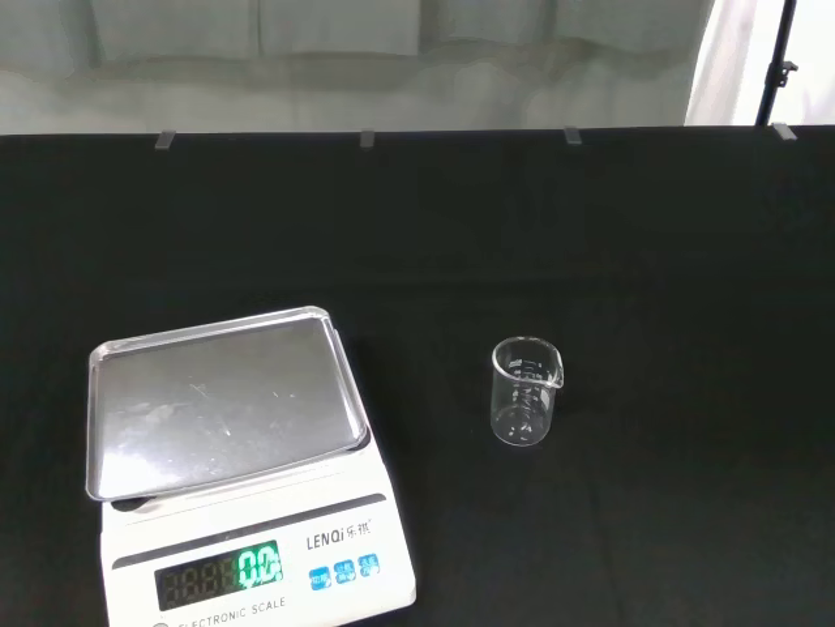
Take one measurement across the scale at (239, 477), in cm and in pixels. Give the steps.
Actual span ≈ 18.3 cm
Edges: (102, 504), (379, 456)
Apparent span = √((379 - 102)² + (504 - 456)²) = 281 px
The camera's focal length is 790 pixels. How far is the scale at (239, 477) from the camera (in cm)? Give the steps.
Depth = focal length · actual span / apparent span = 790 · 18.3 / 281 = 51.4 cm
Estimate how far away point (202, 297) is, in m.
0.78
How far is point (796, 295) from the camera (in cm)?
80.1
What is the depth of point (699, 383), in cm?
70.5
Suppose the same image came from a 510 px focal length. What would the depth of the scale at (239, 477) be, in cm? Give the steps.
Depth = focal length · actual span / apparent span = 510 · 18.3 / 281 = 33.2 cm
